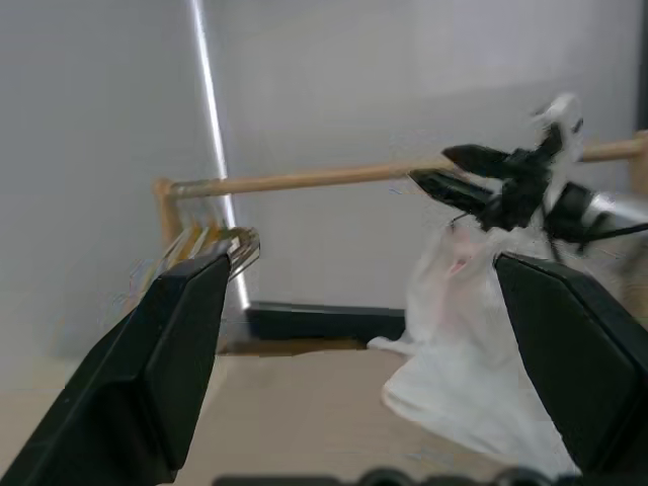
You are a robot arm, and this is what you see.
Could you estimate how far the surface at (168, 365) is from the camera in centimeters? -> 6.7 centimeters
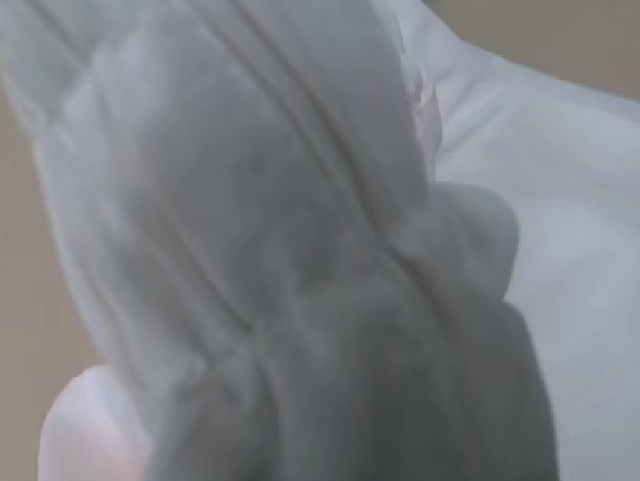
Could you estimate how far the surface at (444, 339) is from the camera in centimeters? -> 7.4 centimeters
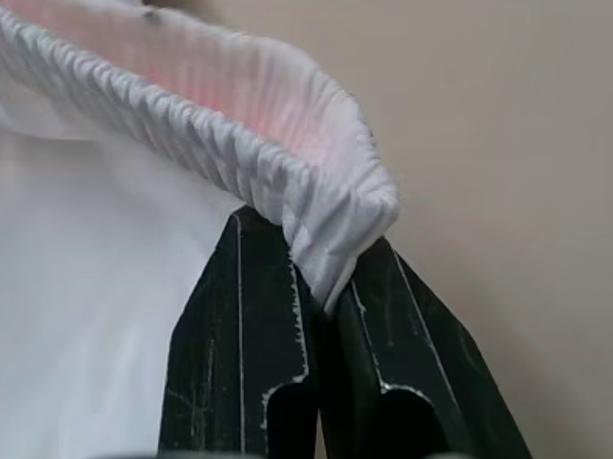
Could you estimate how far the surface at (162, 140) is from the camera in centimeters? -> 8.4 centimeters
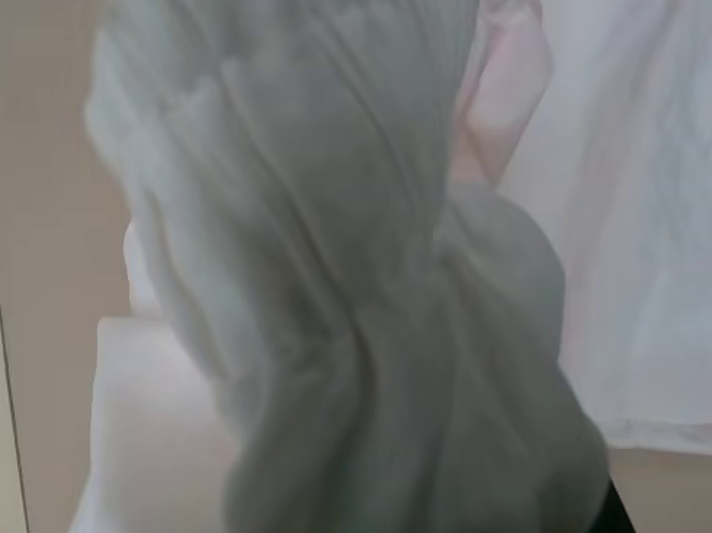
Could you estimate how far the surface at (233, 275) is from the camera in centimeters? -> 11.7 centimeters
